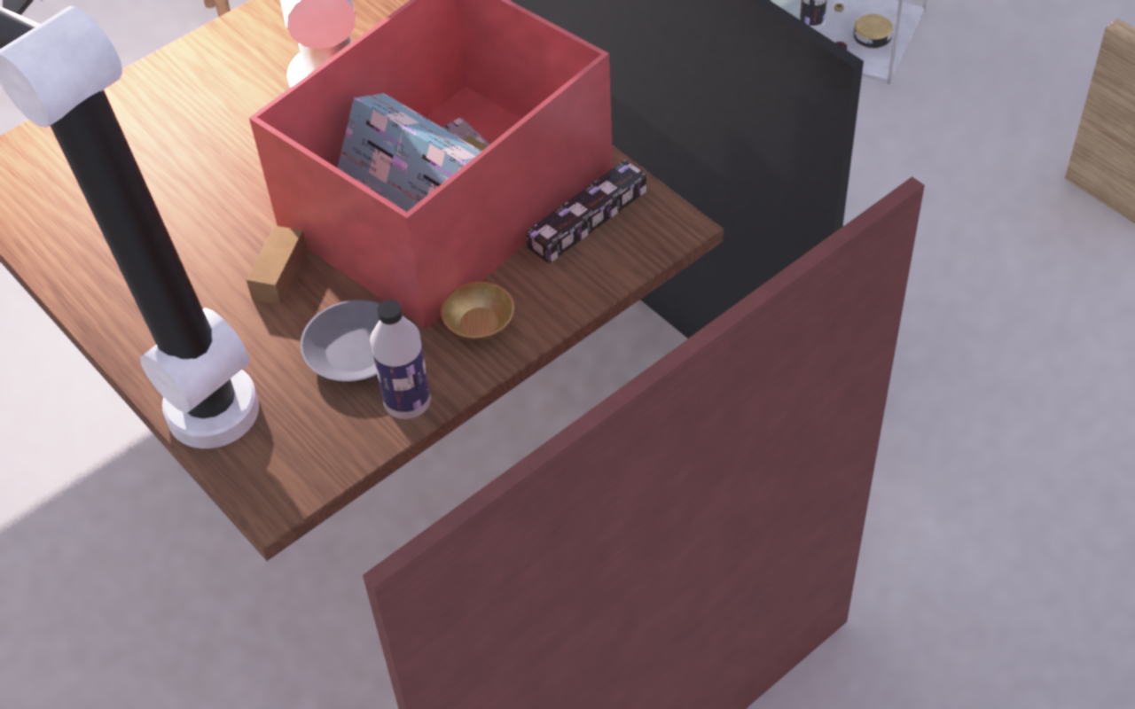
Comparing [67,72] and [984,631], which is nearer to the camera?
[67,72]

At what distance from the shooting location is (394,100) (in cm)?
233.4

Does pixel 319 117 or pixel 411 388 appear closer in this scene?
pixel 411 388

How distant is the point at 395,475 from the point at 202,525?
35.6cm

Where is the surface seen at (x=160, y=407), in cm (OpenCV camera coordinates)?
(-54.4, 7.0, 218.9)

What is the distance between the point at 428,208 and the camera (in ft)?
6.929

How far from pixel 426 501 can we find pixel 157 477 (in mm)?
505

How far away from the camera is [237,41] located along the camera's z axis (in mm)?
2655

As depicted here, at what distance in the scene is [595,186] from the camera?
2.362 meters

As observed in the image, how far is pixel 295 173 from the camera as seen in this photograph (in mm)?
2225

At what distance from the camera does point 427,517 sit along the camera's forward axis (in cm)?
293.0

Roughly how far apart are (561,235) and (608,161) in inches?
6.97

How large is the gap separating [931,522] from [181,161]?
1413 mm

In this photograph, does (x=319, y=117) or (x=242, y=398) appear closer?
(x=242, y=398)

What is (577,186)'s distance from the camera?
2.384m

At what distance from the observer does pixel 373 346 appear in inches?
81.34

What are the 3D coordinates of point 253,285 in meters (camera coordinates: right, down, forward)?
(-0.436, -0.095, 2.274)
